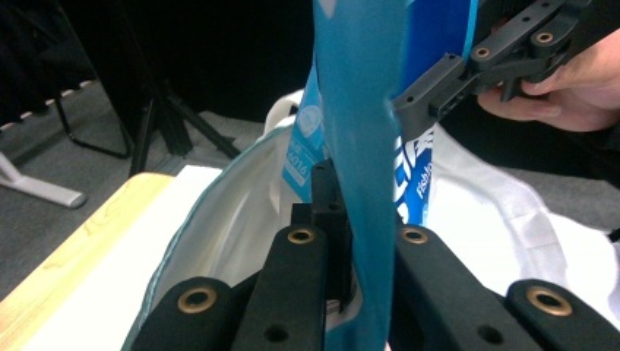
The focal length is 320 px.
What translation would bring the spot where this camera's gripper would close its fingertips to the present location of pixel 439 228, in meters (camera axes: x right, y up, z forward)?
(0.094, -0.035, 0.140)

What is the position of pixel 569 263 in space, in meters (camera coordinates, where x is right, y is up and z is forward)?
(0.168, -0.057, 0.204)

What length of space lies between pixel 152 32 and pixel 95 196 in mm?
696

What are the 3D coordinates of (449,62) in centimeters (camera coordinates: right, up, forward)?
(6.0, 4.9, 13.5)

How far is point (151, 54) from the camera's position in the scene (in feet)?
3.859

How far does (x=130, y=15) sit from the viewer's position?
1.071 meters

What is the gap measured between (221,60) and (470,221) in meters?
1.266

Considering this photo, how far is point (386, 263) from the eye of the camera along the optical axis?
5.9cm

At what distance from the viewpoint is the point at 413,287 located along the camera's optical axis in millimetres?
61

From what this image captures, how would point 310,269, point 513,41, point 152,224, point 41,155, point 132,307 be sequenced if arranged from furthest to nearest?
1. point 41,155
2. point 152,224
3. point 132,307
4. point 513,41
5. point 310,269

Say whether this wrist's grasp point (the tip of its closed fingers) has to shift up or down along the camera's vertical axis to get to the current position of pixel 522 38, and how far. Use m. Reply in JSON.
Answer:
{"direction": "up", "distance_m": 0.064}

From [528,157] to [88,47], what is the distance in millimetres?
1589

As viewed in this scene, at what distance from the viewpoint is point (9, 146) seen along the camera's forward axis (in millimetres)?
1589

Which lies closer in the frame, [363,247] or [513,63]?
[363,247]

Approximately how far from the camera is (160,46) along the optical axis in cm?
122.9

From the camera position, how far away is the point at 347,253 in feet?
0.264

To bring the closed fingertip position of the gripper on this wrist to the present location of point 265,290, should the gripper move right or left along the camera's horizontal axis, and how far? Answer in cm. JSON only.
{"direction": "left", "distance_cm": 1.8}

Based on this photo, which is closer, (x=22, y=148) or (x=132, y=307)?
(x=132, y=307)

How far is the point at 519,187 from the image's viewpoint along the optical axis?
0.233 metres

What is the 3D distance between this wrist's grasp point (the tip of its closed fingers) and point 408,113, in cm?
5.0

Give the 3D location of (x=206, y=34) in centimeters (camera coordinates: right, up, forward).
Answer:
(-40.5, 55.4, 123.8)

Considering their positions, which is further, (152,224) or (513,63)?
(152,224)

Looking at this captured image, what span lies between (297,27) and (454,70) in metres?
1.092

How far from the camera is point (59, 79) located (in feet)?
6.224

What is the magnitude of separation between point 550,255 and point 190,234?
9.24 inches

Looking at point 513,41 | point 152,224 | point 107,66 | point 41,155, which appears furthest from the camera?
point 41,155

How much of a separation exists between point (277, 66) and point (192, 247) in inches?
47.01
